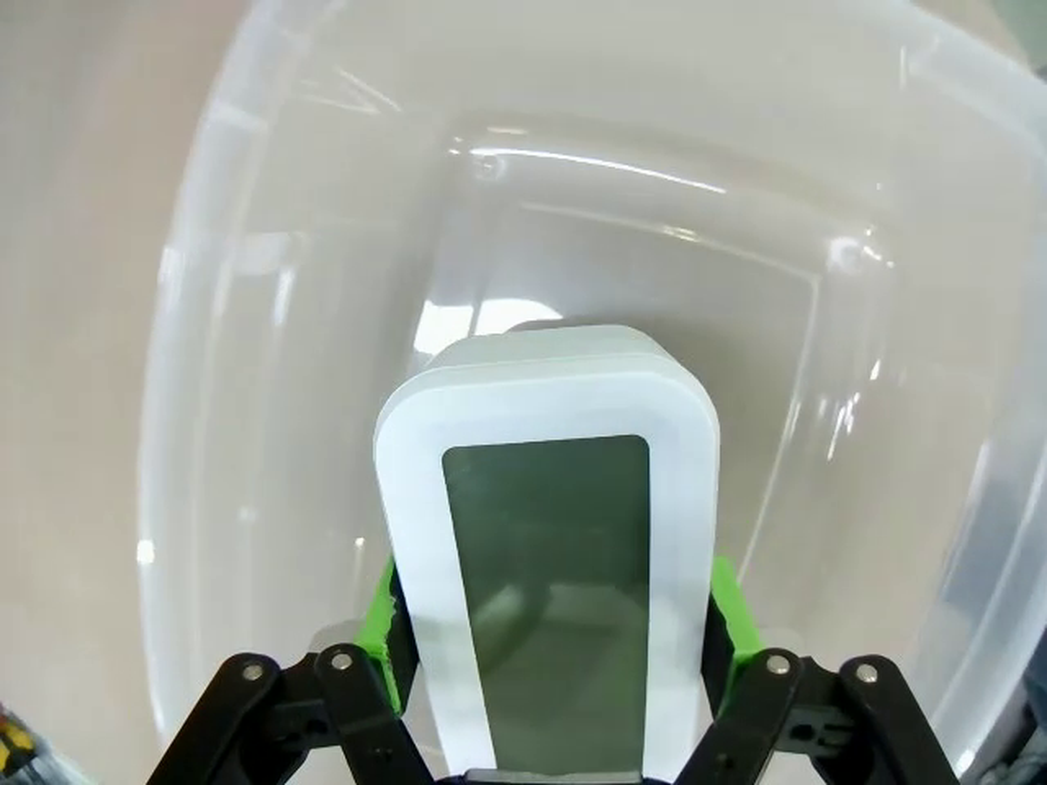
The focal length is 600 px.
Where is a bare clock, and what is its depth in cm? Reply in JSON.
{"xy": [550, 550], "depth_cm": 11.0}
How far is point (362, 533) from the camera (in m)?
0.19
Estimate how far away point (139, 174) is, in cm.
19.1
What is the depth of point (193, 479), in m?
0.20
